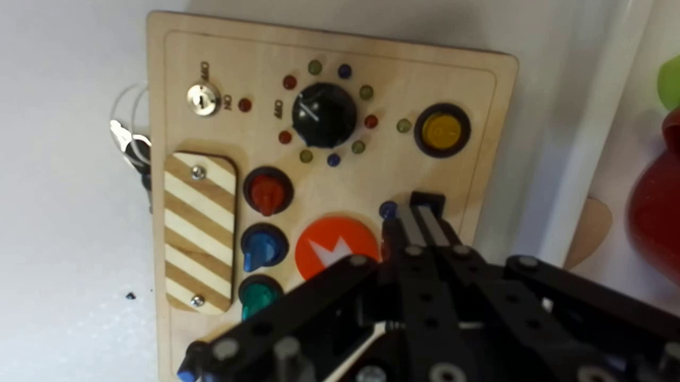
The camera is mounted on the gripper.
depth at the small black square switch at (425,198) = 17 cm
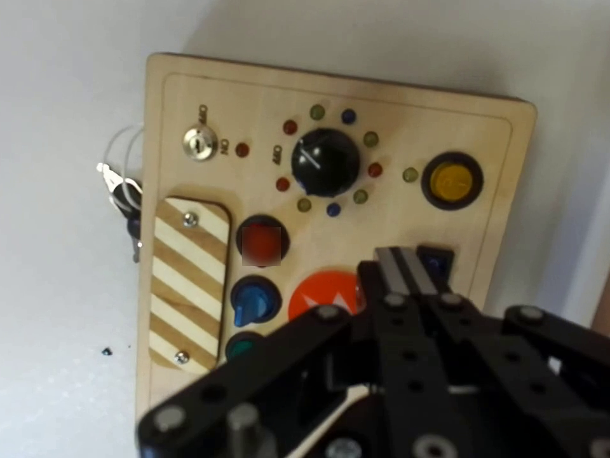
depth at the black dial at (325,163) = 17 cm
